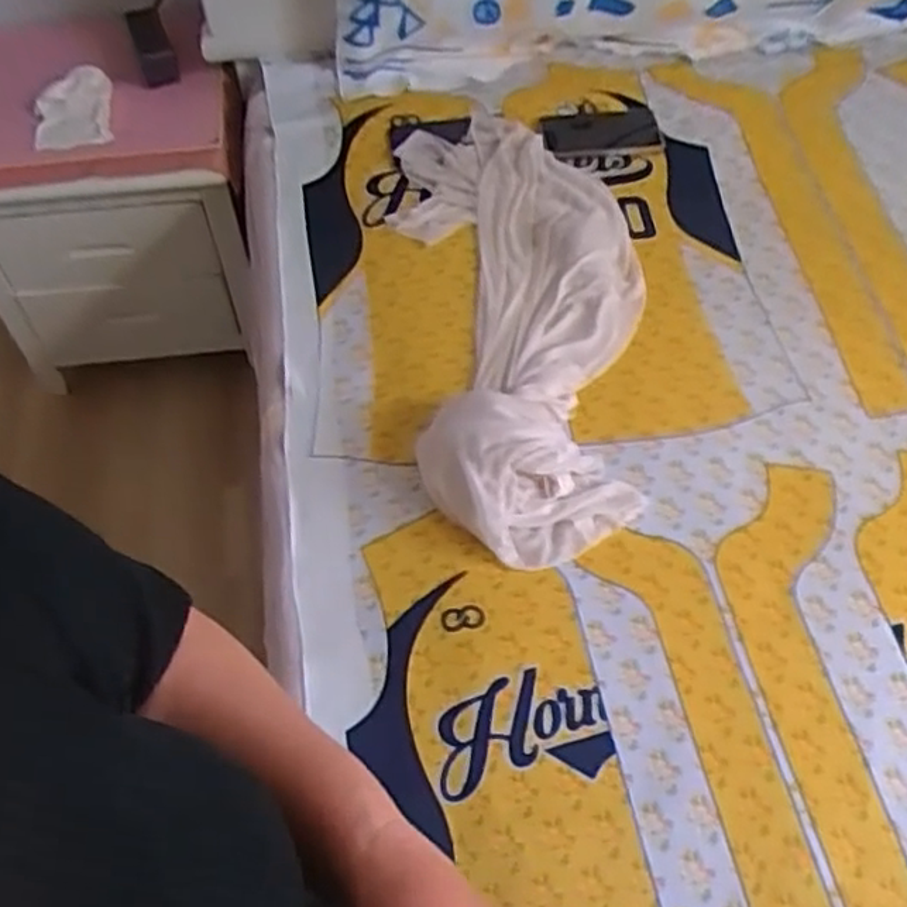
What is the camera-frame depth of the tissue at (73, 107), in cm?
131.5
